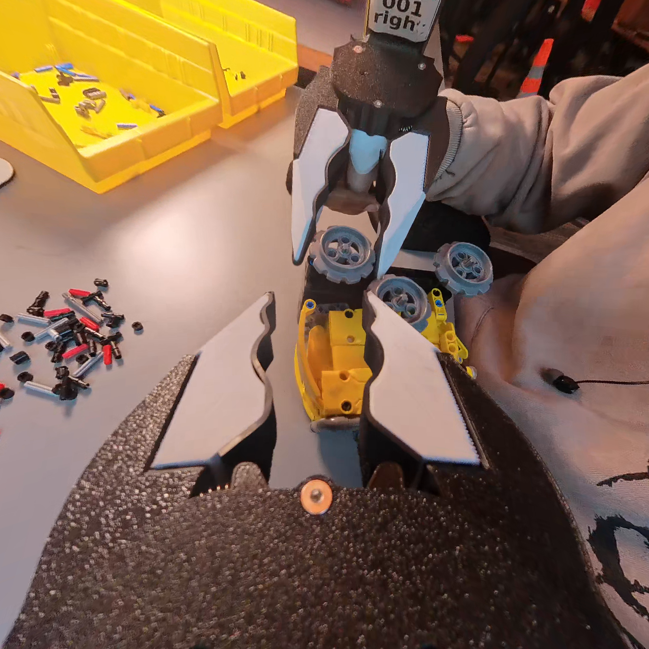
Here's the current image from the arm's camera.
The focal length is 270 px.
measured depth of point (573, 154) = 28.4cm.
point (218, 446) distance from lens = 6.5cm.
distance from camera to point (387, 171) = 18.1cm.
